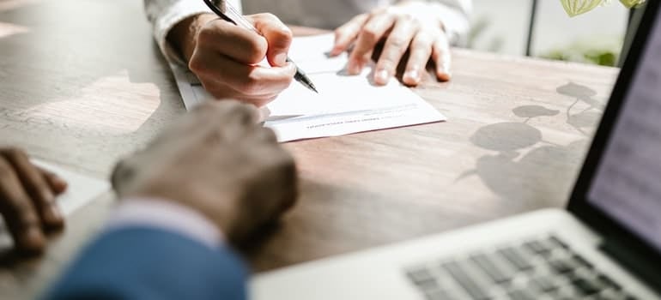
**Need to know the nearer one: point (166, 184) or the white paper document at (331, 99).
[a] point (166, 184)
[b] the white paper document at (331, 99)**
a

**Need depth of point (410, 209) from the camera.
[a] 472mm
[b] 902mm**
a

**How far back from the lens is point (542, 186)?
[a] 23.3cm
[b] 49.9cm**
b

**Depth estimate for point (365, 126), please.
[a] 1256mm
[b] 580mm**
b

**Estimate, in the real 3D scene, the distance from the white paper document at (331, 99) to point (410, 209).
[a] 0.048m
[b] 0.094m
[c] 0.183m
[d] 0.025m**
c

